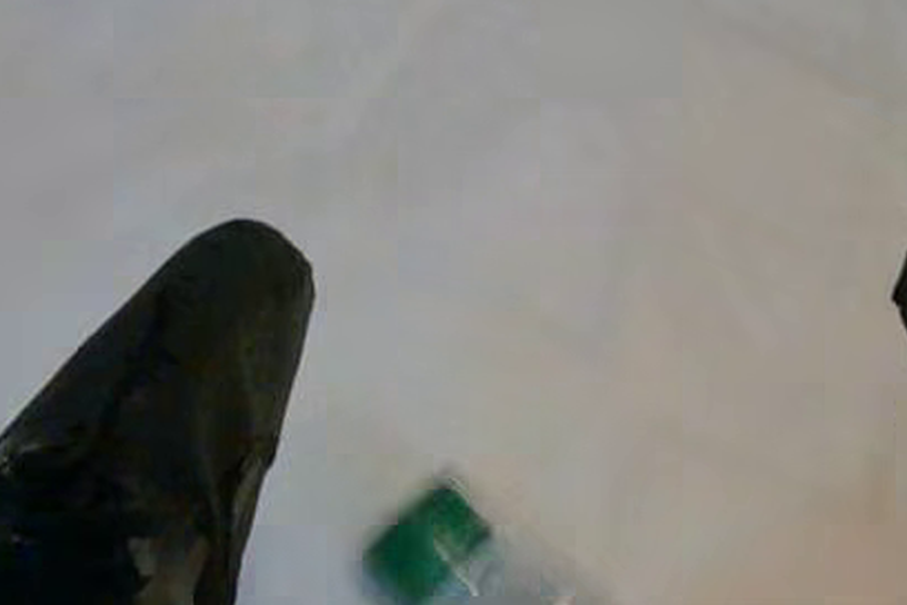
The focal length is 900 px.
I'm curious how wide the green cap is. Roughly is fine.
The green cap measures 3cm across.
